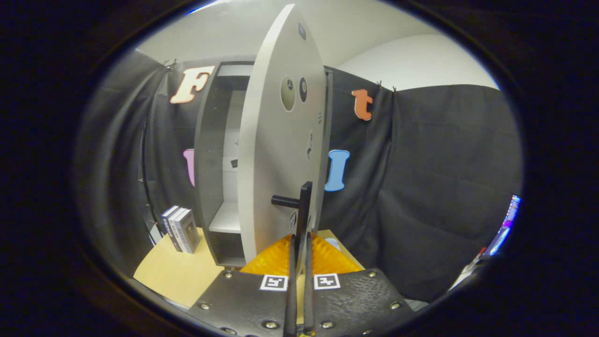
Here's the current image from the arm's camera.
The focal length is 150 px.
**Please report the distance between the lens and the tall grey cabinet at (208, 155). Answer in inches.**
17

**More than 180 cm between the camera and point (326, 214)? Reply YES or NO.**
NO.

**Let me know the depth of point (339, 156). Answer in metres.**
1.11

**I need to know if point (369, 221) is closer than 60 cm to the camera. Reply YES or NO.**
NO.

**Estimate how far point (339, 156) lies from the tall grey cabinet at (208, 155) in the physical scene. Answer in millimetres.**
892

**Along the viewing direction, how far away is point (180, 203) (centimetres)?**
73

